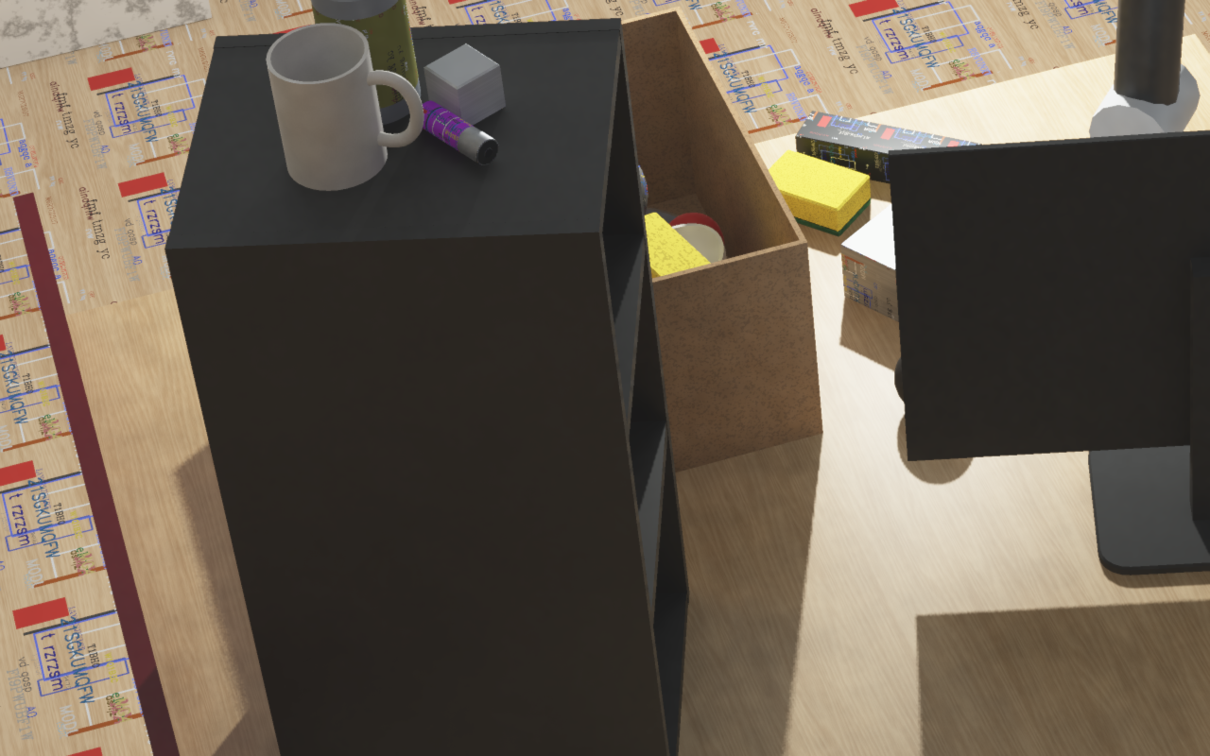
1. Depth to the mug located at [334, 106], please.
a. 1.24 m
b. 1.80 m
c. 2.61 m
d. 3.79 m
c
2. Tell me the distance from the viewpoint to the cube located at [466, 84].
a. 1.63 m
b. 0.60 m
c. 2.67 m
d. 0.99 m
c
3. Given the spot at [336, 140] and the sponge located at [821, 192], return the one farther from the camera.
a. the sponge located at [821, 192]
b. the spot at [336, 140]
a
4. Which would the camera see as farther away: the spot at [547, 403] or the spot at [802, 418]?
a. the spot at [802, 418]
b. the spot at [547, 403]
a
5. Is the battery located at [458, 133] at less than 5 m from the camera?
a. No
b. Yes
b
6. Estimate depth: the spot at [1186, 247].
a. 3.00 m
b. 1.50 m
a
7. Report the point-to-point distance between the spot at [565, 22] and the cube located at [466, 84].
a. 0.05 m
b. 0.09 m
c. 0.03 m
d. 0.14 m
d
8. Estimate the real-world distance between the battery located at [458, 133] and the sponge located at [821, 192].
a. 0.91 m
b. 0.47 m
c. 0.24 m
a
